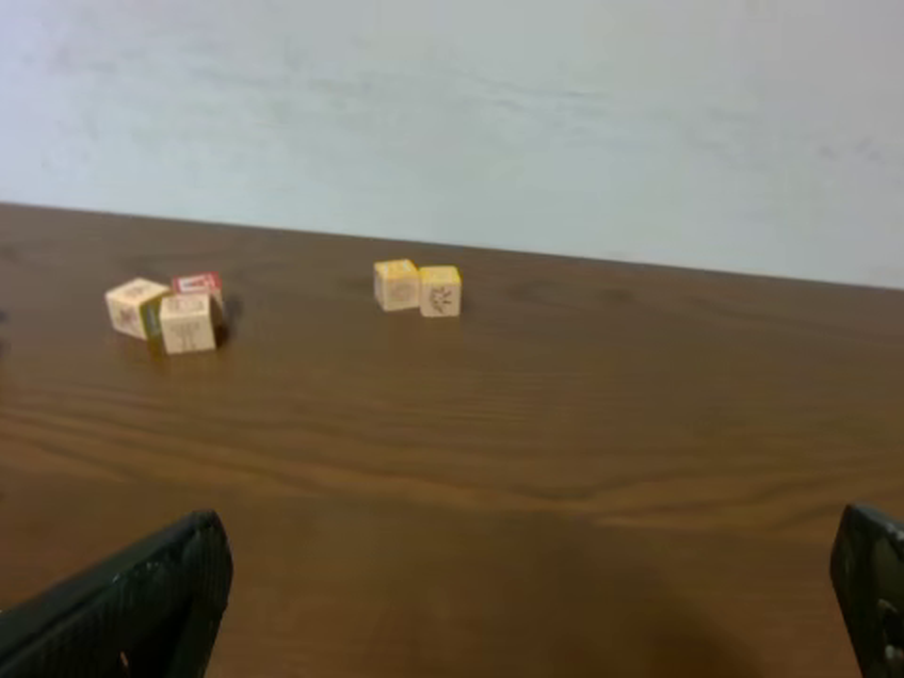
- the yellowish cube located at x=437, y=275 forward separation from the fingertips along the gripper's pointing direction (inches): 14.8
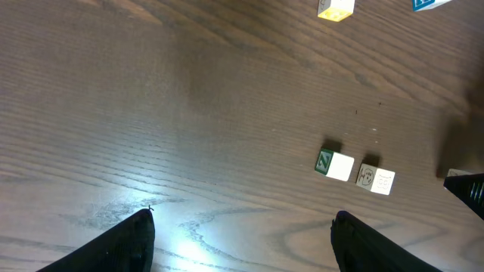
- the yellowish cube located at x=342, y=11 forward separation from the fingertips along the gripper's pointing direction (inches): 9.4
